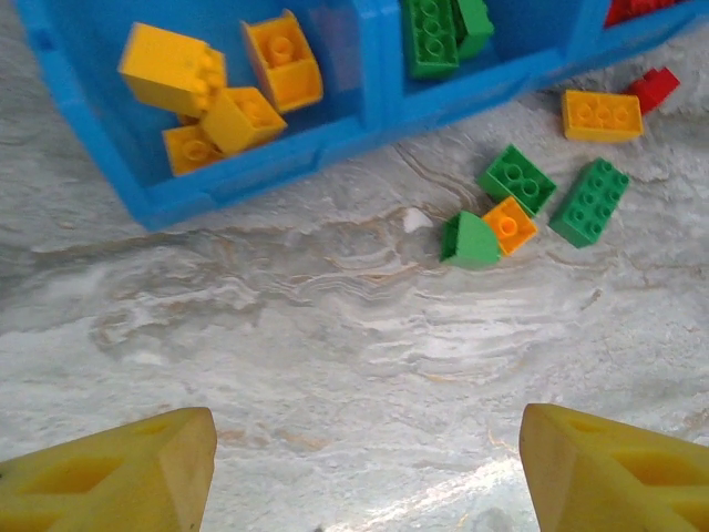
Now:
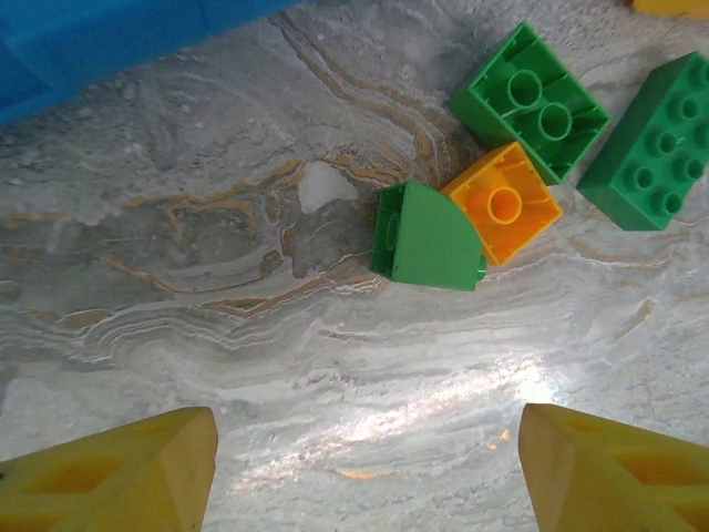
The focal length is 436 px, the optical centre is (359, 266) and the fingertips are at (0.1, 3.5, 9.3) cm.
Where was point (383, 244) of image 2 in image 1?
[448, 245]
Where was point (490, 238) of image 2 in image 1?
[502, 242]
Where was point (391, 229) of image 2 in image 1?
[453, 237]
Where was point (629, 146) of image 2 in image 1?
[571, 201]
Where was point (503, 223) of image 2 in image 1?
[508, 235]
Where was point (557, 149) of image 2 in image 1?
[532, 200]
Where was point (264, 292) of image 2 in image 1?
[386, 271]
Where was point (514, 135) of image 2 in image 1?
[510, 193]
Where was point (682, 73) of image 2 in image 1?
[593, 166]
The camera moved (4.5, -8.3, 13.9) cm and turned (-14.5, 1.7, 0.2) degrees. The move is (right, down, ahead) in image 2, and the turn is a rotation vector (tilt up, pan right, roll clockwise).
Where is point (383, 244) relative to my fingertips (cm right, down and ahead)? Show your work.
Match in image 1: (448, 245)
Lens distortion: small
With the camera's turn undone = (448, 245) rotated by (14.5, -1.7, -0.2) degrees = (438, 131)
Disparity in y = 131 - 244 = -113 px
Pixels from centre = 131 - 266 = -135 px
Depth = (focal length × move down - pixels from centre × move ahead) / disparity = (436 × (-8.3) - (-135) × 13.9) / (-113) = (-3618.8 - (-1876.5)) / (-113) = -1742.3 / (-113) = 15.4 cm
Right of the camera = (x - centre x) × depth / focal length = (383 - 359) × 15.4 / 436 = 0.8 cm
Down from the camera = (y - centre y) × depth / focal length = (244 - 266) × 15.4 / 436 = -0.8 cm
From the fingertips = (right, down, depth) - fingertips = (0.8, -0.8, 15.4) - (0.1, 3.5, 9.3) = (0.7, -4.3, 6.1) cm
Would closing now pinch that exact spot? no
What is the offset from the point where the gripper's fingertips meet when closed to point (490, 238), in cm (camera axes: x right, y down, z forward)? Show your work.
Match in image 1: (502, 242)
Lens distortion: small
With the camera's turn undone = (502, 242) rotated by (14.5, -1.7, -0.2) degrees = (494, 128)
Disparity in y = 128 - 238 = -110 px
Pixels from centre = 128 - 266 = -138 px
Depth = (focal length × move down - pixels from centre × move ahead) / disparity = (436 × (-8.3) - (-138) × 13.9) / (-110) = (-3618.8 - (-1918.2)) / (-110) = -1700.6 / (-110) = 15.5 cm
Right of the camera = (x - centre x) × depth / focal length = (490 - 359) × 15.5 / 436 = 4.7 cm
Down from the camera = (y - centre y) × depth / focal length = (238 - 266) × 15.5 / 436 = -1.0 cm
From the fingertips = (right, down, depth) - fingertips = (4.7, -1.0, 15.5) - (0.1, 3.5, 9.3) = (4.6, -4.5, 6.2) cm
Would closing now pinch that exact spot? no
